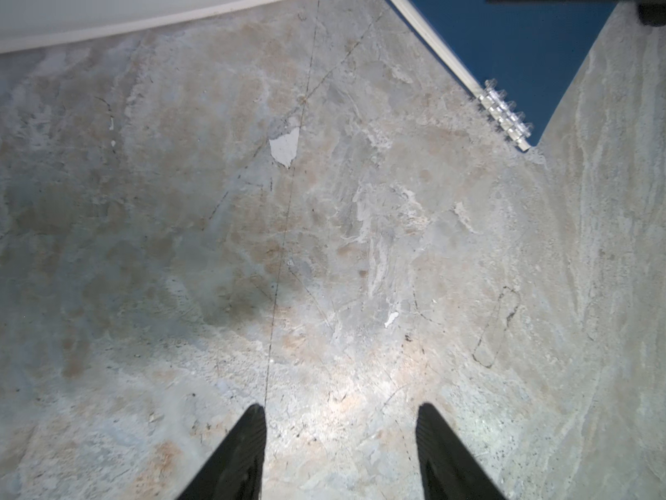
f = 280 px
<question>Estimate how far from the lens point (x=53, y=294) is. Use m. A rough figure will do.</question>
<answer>Approximately 0.13 m.</answer>
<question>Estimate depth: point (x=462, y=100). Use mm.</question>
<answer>Approximately 186 mm.</answer>
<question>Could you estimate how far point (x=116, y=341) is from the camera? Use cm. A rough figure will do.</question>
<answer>Approximately 14 cm.</answer>
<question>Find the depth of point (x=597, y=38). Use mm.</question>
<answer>Approximately 217 mm.</answer>
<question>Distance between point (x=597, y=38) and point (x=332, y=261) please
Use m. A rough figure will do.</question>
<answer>Approximately 0.27 m.</answer>
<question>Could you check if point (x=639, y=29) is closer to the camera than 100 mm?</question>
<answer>Nope.</answer>
